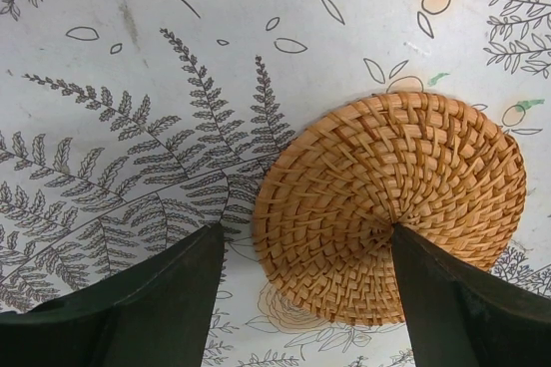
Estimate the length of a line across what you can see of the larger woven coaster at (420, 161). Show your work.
True size ≈ 10.3 cm
Opposite edges: (268, 276), (503, 134)
Apparent size = √((503 − 268)² + (276 − 134)²) = 275 px
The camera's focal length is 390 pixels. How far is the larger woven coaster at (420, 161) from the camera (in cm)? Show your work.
Depth = focal length × true size ÷ apparent size = 390 × 10.3 ÷ 275 = 14.6 cm
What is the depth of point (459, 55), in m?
0.127
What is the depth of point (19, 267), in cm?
14.8
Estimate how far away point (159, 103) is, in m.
0.124
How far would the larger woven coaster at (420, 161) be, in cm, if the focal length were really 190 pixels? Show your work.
Depth = focal length × true size ÷ apparent size = 190 × 10.3 ÷ 275 = 7.1 cm
